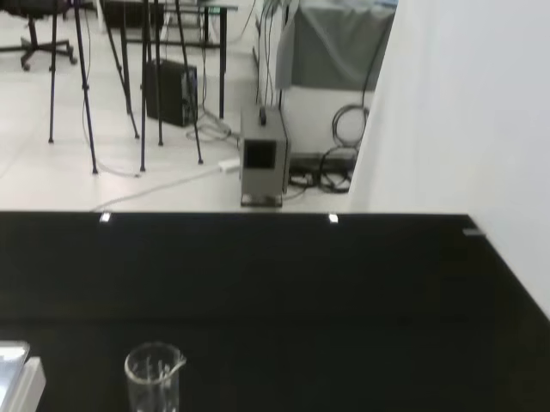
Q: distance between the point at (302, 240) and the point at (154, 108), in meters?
2.48
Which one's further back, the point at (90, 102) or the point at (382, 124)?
point at (90, 102)
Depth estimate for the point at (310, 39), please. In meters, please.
2.54
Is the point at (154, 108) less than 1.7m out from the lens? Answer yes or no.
No
